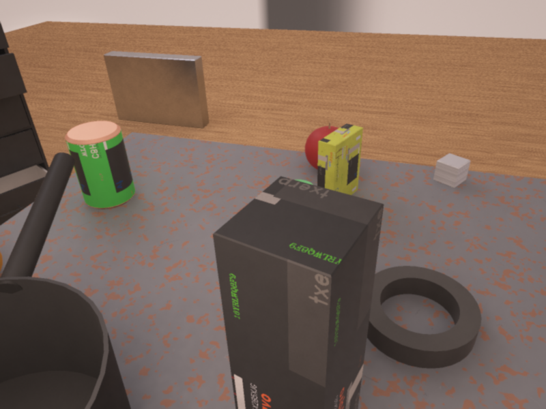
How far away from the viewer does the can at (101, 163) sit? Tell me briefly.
Close to 23.7 inches.
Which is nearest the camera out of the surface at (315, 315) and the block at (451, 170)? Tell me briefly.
The surface at (315, 315) sits closer.
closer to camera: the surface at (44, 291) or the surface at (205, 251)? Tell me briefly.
It looks like the surface at (44, 291) is nearer.
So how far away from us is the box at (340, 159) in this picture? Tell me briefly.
Estimated at 23.1 inches.
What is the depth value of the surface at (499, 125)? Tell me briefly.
It's 100.5 inches away.
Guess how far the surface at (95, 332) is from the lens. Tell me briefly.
Close to 13.7 inches.
